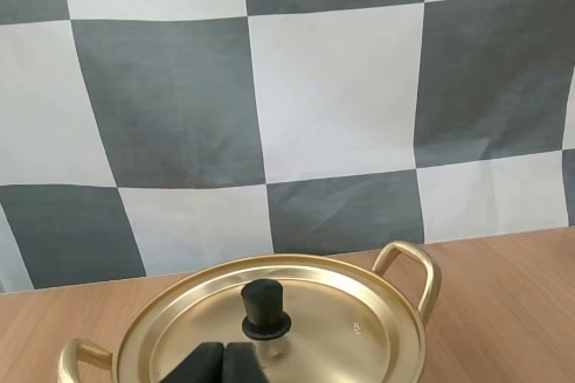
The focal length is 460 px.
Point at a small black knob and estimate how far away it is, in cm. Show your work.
Location: (265, 322)
Edges: (264, 279), (267, 338)
Span in pixels = sqrt((267 - 264)**2 + (338 - 279)**2) = 59 px
Actual span ~ 3.2 cm
Depth = focal length * actual span / span in pixels = 460 * 3.2 / 59 = 24.9 cm
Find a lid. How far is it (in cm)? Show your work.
Location: (336, 335)
Edges: (151, 301), (423, 355)
Span in pixels = sqrt((423 - 151)**2 + (355 - 301)**2) = 277 px
Actual span ~ 16.7 cm
Depth = focal length * actual span / span in pixels = 460 * 16.7 / 277 = 27.7 cm
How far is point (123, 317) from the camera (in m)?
0.404
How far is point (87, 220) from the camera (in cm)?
50.0
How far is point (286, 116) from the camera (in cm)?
44.0
